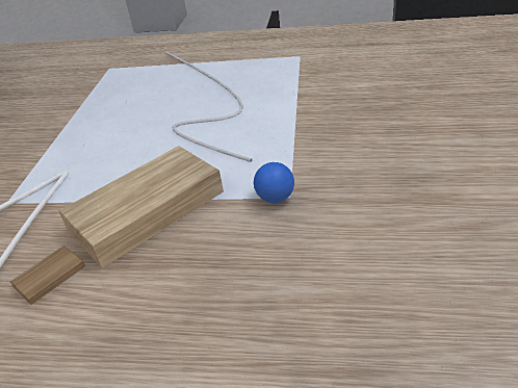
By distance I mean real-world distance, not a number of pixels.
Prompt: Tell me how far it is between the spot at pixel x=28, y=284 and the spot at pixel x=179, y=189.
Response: 15.4 cm

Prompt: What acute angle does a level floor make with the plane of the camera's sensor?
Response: 51 deg

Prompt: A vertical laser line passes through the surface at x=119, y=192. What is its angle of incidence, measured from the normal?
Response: 0 deg

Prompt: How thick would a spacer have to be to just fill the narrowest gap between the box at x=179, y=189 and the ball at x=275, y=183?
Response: 3.6 cm

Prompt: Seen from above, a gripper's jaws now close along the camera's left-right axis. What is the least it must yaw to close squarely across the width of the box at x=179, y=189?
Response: 52 deg

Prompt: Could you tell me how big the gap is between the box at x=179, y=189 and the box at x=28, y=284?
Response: 0.9 cm

